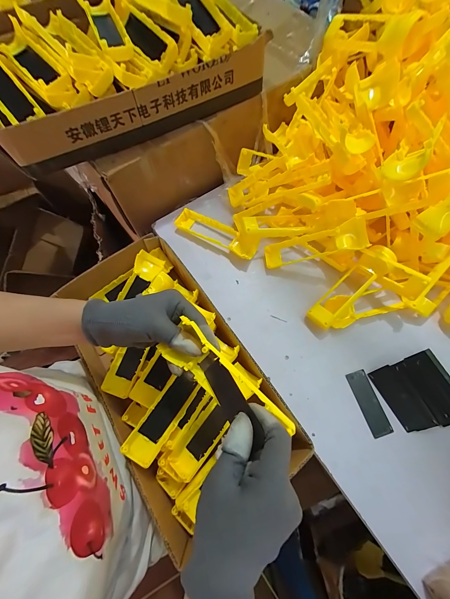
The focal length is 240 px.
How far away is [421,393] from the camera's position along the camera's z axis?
341mm

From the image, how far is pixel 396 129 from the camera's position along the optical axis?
41.0cm

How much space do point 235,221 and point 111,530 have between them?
0.46 meters

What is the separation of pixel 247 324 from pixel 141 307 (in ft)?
0.66

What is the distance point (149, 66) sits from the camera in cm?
36.1

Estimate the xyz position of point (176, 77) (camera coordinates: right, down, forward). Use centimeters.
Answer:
(-7.0, -31.7, 35.6)

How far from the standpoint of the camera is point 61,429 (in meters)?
0.21

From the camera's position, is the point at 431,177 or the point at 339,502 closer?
the point at 431,177

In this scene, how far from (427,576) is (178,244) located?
0.60m

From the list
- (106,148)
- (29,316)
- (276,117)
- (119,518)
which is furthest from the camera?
(276,117)

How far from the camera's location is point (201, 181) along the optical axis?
19.35 inches

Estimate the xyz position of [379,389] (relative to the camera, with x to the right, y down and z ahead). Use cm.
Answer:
(23.5, 13.8, 35.8)

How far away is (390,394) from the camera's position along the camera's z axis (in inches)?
13.86

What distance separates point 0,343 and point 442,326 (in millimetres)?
628

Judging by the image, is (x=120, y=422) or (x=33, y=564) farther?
(x=120, y=422)

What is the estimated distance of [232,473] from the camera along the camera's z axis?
0.18 meters

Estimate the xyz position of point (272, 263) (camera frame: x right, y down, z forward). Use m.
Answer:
(0.087, -0.064, 0.434)

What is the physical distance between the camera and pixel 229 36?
0.38m

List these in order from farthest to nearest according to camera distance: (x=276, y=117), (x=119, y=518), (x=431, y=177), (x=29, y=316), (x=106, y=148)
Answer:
(x=276, y=117), (x=106, y=148), (x=431, y=177), (x=29, y=316), (x=119, y=518)

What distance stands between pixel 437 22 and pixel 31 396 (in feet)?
2.23

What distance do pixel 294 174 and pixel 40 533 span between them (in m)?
0.54

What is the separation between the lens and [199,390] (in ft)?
1.09

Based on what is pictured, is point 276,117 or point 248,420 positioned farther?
point 276,117
